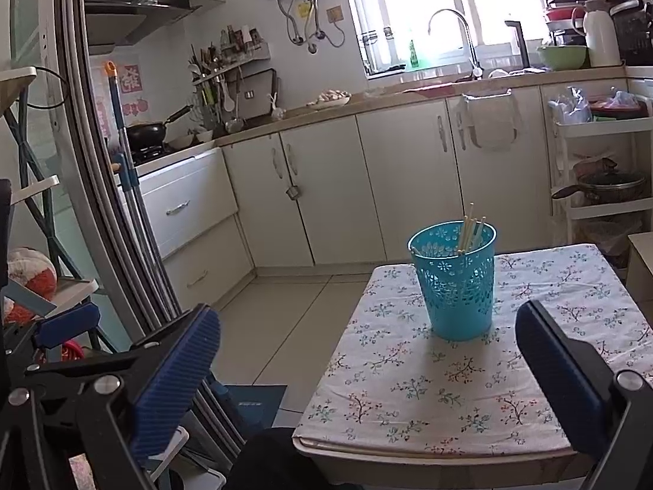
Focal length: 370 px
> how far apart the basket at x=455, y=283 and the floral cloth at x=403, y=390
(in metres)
about 0.165 m
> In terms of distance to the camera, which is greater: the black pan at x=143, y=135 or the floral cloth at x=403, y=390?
the black pan
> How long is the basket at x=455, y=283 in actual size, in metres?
about 0.190 m
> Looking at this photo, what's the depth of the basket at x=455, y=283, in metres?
about 0.484 m
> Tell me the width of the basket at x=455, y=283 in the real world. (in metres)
about 0.110 m
